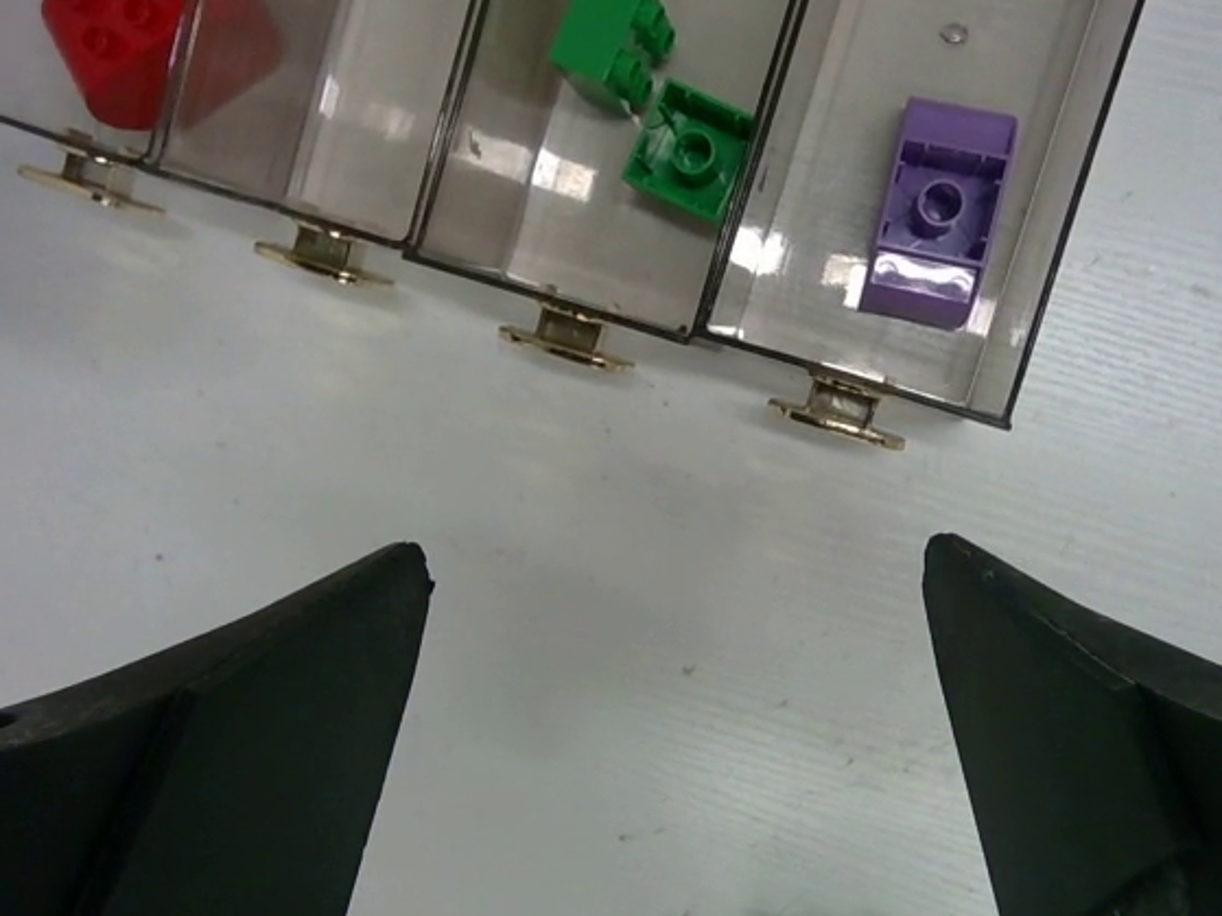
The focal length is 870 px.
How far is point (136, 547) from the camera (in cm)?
31.0
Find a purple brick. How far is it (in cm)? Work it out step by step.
Location: (930, 256)
Opposite edges: (915, 321), (965, 108)
Apparent size = sqrt((965 - 915)**2 + (321 - 108)**2) = 219 px
Actual size ~ 6.1 cm
Depth = focal length * actual size / apparent size = 870 * 6.1 / 219 = 24.2 cm
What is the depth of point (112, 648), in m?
0.314
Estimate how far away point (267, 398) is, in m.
0.299
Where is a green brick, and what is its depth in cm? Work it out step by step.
Location: (691, 147)
Opposite edges: (669, 202), (715, 100)
Apparent size = sqrt((715 - 669)**2 + (202 - 100)**2) = 112 px
Actual size ~ 3.1 cm
Depth = focal length * actual size / apparent size = 870 * 3.1 / 112 = 24.1 cm
